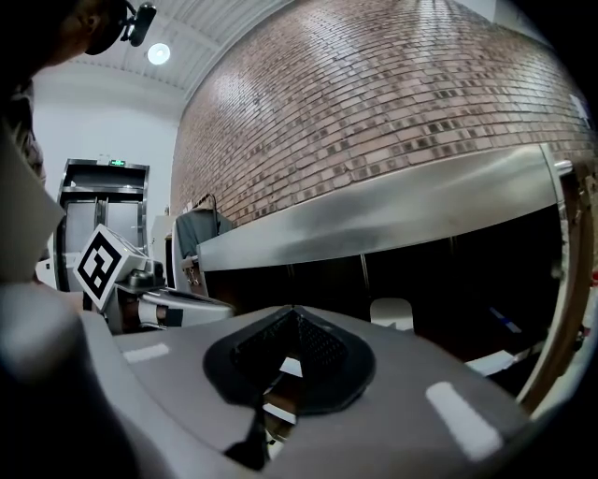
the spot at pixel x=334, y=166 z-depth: 66.8 centimeters
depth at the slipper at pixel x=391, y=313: 29.9 centimeters
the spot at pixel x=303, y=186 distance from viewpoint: 76.9 centimeters
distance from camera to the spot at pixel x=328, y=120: 65.5 centimeters
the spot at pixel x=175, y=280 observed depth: 68.4 centimeters
